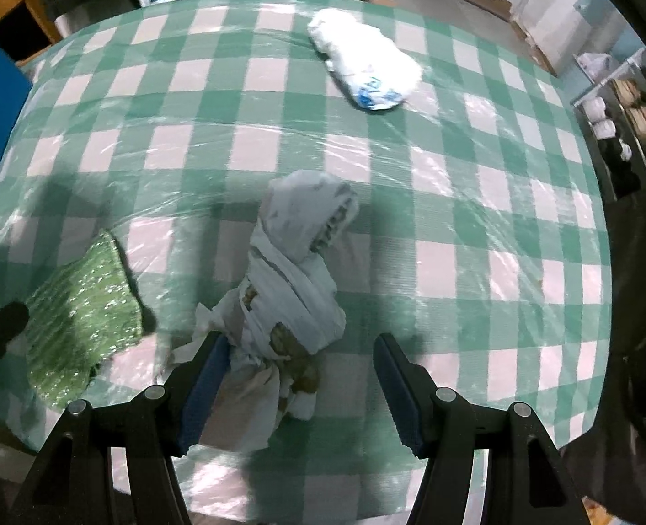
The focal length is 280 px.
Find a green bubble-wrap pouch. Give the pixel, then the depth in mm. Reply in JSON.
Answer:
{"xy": [79, 318], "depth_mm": 120}

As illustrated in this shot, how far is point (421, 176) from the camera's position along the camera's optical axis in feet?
0.577

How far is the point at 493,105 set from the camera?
0.189 metres

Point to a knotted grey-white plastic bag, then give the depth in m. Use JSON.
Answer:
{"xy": [293, 264], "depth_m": 0.113}

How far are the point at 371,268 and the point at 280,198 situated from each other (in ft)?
0.227

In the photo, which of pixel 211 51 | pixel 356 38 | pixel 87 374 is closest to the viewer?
pixel 87 374

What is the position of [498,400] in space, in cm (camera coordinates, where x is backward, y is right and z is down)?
(-15.4, 12.6, 9.6)

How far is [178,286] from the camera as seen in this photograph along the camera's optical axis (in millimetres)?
142

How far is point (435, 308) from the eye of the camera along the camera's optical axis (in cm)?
16.0

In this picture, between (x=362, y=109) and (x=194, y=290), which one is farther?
(x=362, y=109)

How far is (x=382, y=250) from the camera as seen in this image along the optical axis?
6.44 inches

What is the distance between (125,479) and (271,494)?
0.102 m

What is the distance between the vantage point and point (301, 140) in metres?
0.168

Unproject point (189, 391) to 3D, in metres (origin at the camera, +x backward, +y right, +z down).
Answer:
(-0.071, -0.039, 0.038)

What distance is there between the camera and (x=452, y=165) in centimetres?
18.0

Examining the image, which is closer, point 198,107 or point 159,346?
point 159,346

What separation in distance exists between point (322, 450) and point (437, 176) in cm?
18.6

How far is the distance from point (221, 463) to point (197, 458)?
0.015 m

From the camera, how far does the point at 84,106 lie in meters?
0.139
